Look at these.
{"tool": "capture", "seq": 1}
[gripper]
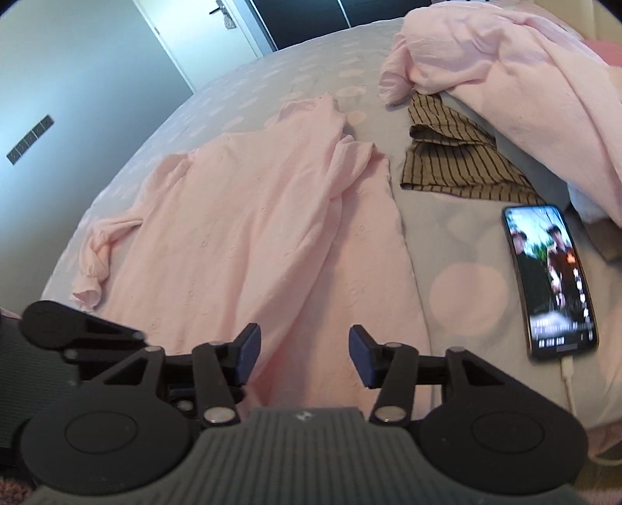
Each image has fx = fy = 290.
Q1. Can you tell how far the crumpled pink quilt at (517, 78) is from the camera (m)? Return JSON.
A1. {"answer_m": 0.187}

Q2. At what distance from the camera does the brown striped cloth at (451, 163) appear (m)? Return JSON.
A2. {"answer_m": 0.289}

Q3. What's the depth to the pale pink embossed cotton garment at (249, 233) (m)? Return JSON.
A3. {"answer_m": 0.346}

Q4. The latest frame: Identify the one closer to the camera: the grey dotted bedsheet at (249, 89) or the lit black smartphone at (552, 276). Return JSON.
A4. {"answer": "lit black smartphone"}

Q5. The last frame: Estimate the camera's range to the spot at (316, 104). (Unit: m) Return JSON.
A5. {"answer_m": 0.432}

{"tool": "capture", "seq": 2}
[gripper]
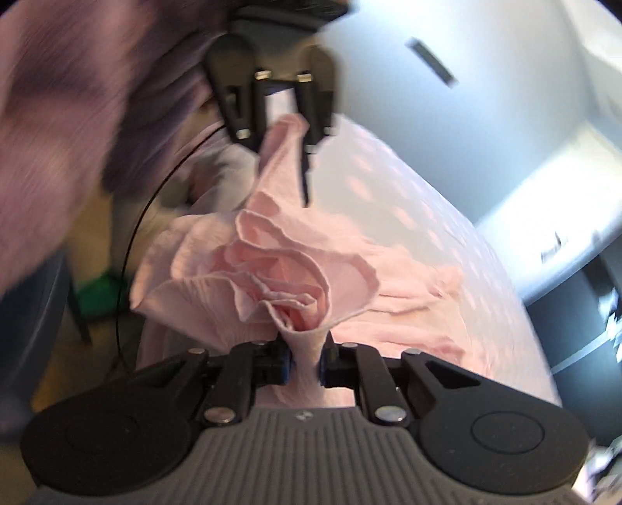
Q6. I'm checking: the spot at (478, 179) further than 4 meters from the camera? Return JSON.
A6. {"answer": false}

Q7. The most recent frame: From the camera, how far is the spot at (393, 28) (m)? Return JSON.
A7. {"answer_m": 1.248}

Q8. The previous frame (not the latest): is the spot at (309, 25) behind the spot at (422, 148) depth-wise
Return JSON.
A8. {"answer": true}

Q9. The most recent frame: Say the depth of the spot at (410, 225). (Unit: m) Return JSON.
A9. {"answer_m": 0.709}

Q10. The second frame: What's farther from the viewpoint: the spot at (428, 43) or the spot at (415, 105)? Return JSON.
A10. {"answer": "spot at (415, 105)"}

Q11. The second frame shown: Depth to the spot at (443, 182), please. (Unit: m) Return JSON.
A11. {"answer_m": 2.187}

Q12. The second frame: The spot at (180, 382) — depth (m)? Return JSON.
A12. {"answer_m": 0.066}

